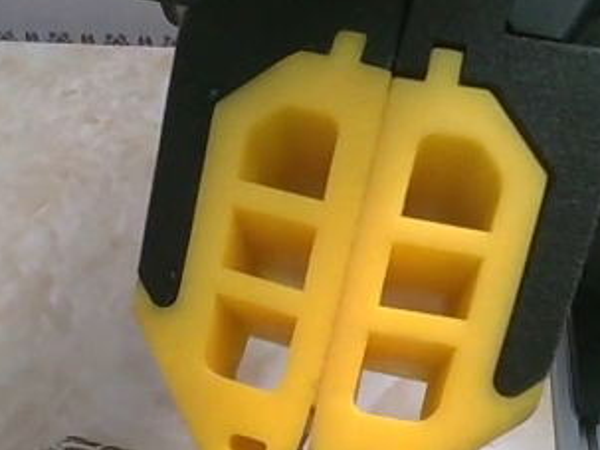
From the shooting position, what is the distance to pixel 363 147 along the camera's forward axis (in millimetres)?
94

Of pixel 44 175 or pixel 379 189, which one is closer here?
pixel 379 189

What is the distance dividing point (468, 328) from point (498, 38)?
0.110 ft

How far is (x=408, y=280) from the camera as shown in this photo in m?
0.10

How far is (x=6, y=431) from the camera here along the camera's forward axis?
14.78 inches

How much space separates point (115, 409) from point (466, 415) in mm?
320

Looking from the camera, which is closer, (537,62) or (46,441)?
(537,62)

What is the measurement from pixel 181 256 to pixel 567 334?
36.1 cm

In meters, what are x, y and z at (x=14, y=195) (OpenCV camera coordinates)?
(-0.194, -0.020, 0.523)

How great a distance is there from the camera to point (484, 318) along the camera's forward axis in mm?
93

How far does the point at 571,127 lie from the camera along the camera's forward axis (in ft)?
0.30

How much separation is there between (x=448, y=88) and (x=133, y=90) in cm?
55.8

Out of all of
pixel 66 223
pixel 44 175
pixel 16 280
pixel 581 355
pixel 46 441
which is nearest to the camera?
pixel 46 441

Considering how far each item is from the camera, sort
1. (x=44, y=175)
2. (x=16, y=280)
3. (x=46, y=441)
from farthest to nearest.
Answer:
(x=44, y=175), (x=16, y=280), (x=46, y=441)

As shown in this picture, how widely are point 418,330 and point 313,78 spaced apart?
3.3 centimetres

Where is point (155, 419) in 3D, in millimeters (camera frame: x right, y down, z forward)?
(-72, 97, 379)

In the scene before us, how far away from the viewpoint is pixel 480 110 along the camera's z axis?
0.303 ft

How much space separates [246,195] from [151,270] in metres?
0.02

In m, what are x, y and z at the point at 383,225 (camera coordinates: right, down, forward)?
(0.010, 0.000, 0.094)

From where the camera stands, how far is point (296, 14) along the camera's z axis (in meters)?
0.10

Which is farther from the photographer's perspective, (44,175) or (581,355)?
(44,175)

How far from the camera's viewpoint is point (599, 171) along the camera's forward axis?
0.09 m

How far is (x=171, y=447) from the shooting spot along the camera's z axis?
36.6 cm
